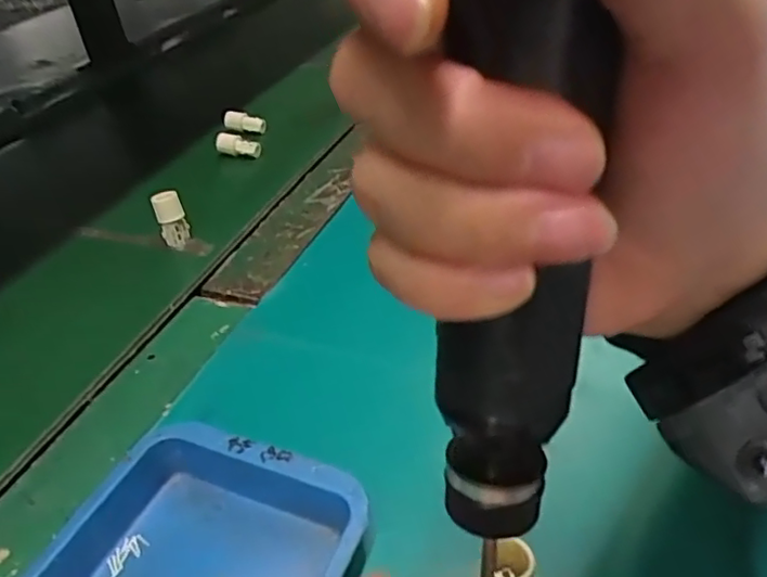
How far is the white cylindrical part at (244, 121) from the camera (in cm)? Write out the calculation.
Endpoints: (223, 119), (266, 125)
True size ~ 4.5 cm
Apparent size = sqrt((266 - 223)**2 + (125 - 119)**2) = 43 px
Focal length ~ 660 px
Distance from the camera = focal length * true size / apparent size = 660 * 4.5 / 43 = 69.1 cm
